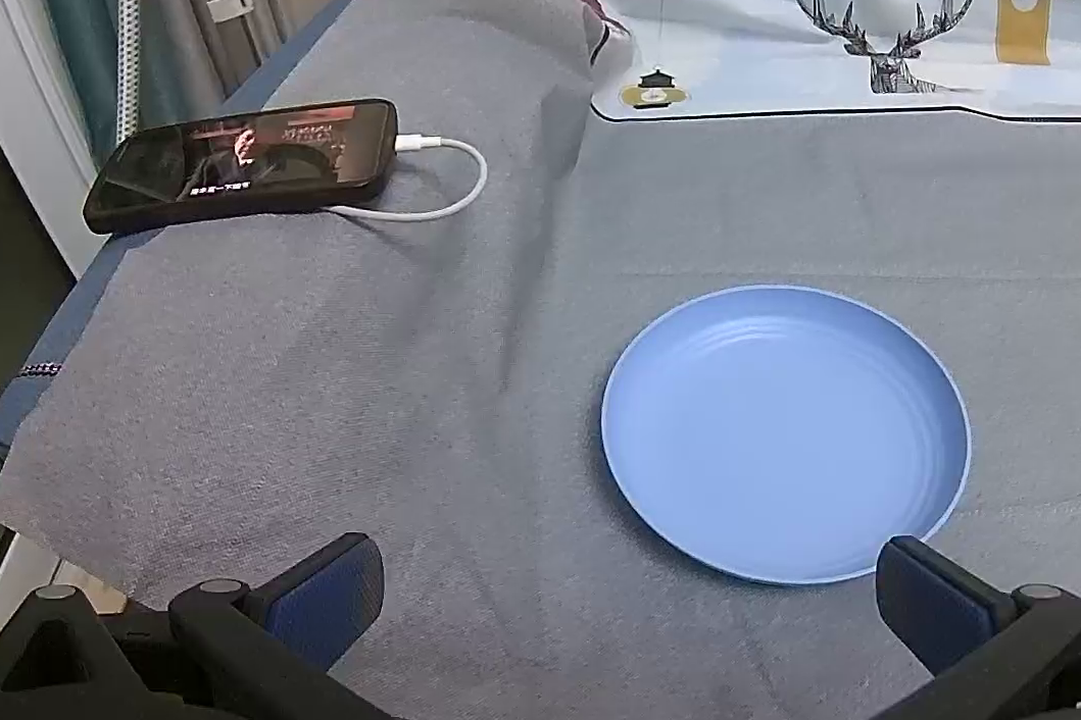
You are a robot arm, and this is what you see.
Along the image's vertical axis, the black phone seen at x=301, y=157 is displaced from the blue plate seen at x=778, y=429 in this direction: up.
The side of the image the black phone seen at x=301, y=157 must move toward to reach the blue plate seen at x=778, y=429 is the right.
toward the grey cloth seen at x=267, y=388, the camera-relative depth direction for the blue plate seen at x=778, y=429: closer
